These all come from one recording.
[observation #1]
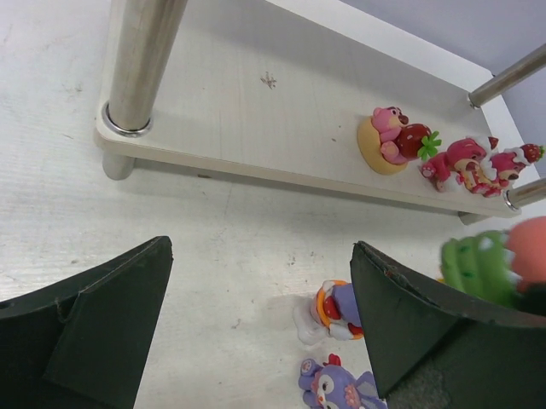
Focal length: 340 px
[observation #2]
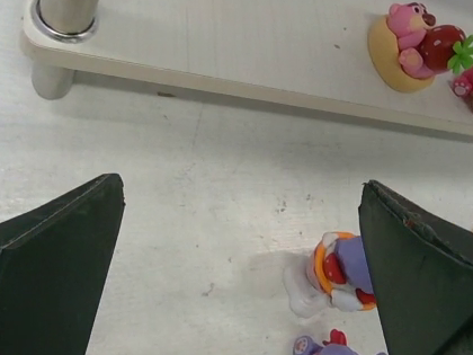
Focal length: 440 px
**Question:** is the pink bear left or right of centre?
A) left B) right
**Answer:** B)

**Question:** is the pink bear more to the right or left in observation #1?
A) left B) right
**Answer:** B)

